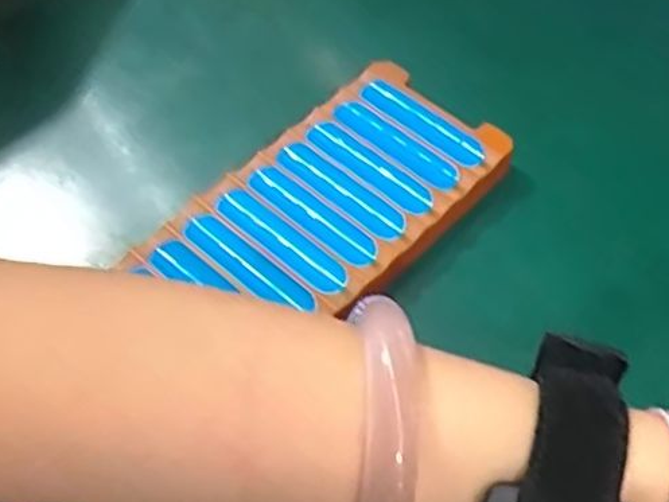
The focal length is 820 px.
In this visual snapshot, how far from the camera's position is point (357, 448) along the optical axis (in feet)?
0.608

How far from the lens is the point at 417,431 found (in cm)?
18.3

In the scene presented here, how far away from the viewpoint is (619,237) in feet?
1.037

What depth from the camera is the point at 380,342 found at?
195 mm

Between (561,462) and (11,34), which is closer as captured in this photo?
(561,462)

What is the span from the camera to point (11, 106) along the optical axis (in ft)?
1.256

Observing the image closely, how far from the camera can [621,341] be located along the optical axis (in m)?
0.290

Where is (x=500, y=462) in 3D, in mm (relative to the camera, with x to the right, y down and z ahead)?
(38, 48, 182)

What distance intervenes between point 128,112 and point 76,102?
2.3 cm

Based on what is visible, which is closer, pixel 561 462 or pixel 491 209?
pixel 561 462

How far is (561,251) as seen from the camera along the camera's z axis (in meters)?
0.317

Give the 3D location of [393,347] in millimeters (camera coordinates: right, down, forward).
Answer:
(14, 23, 194)

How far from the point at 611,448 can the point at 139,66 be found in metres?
0.300

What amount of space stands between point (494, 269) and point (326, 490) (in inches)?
5.97

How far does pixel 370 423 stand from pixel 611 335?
0.142m

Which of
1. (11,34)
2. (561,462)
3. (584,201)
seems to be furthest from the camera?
(11,34)

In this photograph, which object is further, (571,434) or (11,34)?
(11,34)

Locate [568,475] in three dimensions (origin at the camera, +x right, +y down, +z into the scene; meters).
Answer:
(0.052, 0.050, 0.176)

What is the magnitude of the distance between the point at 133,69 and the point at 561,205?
209mm

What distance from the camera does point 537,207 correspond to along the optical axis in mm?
328

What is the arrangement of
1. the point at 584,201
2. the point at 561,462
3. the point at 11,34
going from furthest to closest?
the point at 11,34
the point at 584,201
the point at 561,462

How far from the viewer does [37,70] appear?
39.7 centimetres

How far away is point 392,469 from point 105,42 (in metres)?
0.299
